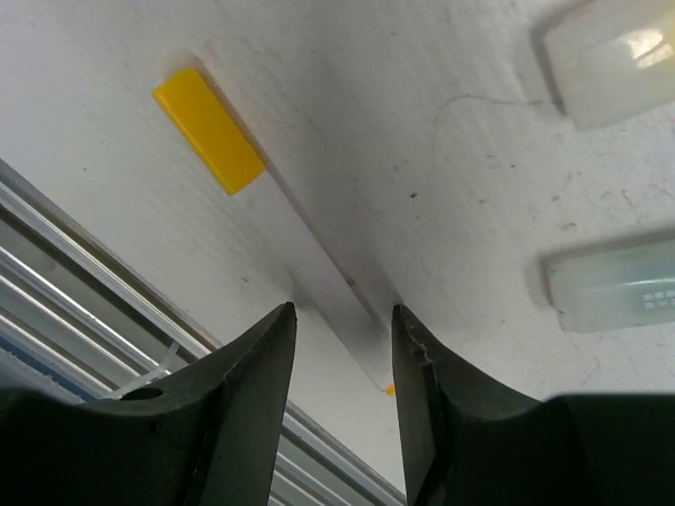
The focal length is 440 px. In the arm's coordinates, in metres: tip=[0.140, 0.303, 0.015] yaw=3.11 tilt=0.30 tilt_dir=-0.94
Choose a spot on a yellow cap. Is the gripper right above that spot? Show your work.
Yellow cap: at (186, 97)
Spot straight below the gripper: (344, 308)
Gap right in the image ≈ -0.036 m
Gap up in the image ≈ 0.072 m
Image right, in the arm's axes = (cos(yaw), sin(yaw)) = (cos(3.11), sin(3.11)) = (-1.000, 0.032)
Image up, in the arm's axes = (-sin(yaw), cos(yaw)) = (-0.032, -1.000)
Move = gap right * image right + gap up * image up = -0.036 * (-1.000, 0.032) + 0.072 * (-0.032, -1.000) = (0.034, -0.073) m
Goal = tip + move = (0.140, 0.303) + (0.034, -0.073) = (0.174, 0.230) m
Distance to move = sqrt(0.034^2 + (-0.073)^2) = 0.081 m
Lined up (within 0.02 m)? 0.081 >= 0.02, so no
